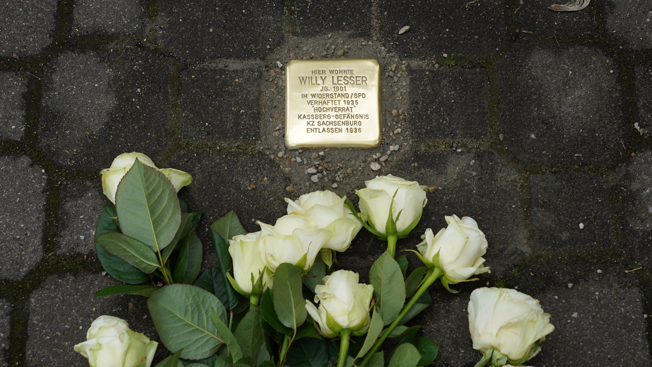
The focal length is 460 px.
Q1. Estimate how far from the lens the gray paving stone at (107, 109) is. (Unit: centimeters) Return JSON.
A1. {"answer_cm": 49.6}

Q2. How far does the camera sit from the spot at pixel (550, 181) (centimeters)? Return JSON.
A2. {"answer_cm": 47.8}

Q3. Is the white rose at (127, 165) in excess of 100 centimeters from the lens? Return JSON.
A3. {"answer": false}

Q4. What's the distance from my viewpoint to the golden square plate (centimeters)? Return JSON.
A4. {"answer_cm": 48.2}

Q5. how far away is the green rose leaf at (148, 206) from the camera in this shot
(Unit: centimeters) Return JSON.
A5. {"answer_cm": 40.2}

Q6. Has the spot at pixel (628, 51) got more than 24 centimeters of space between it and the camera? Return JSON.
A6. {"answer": true}

